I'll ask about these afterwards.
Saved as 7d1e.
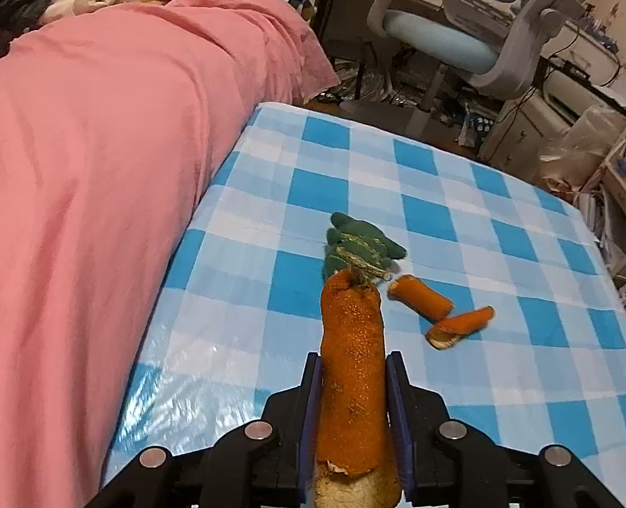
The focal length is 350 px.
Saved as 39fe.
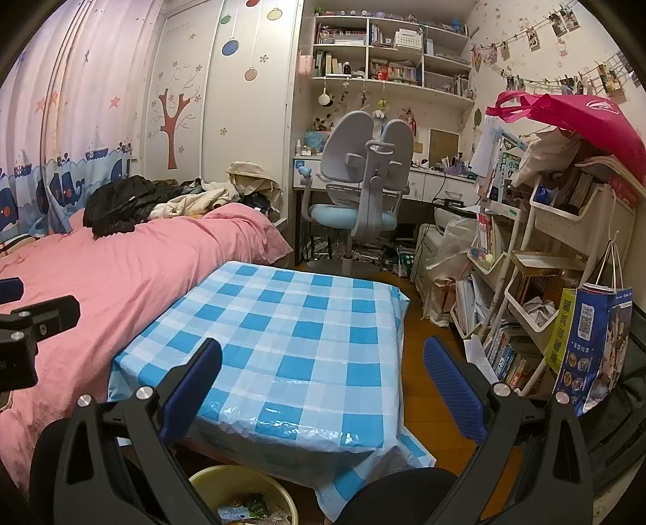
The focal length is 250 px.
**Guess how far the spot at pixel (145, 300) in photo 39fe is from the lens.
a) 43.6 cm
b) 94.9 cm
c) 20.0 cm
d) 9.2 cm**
a)

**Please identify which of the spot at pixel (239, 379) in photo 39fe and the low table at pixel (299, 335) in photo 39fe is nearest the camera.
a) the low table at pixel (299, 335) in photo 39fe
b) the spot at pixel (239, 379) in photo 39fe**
b)

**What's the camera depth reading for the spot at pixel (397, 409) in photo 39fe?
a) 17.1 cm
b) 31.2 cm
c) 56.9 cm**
b)

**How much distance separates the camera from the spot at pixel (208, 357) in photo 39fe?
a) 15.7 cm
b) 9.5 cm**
b)

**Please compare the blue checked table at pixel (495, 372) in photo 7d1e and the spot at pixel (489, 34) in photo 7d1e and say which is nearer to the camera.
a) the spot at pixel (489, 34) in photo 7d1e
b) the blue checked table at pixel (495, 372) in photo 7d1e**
b)

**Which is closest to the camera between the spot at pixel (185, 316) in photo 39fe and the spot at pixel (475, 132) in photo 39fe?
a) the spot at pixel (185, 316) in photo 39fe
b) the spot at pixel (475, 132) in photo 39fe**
a)

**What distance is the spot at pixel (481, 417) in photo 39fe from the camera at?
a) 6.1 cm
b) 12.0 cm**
a)

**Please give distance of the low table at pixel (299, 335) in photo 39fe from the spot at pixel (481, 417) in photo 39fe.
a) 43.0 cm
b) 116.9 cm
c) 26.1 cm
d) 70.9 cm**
a)

